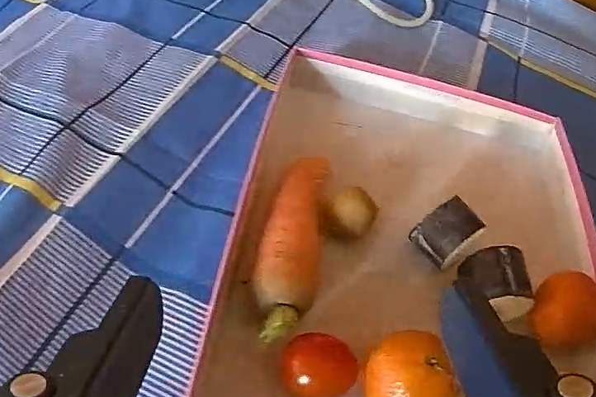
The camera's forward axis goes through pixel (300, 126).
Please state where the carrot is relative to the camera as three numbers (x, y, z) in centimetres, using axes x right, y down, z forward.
[-0.3, 3.8, 21.3]
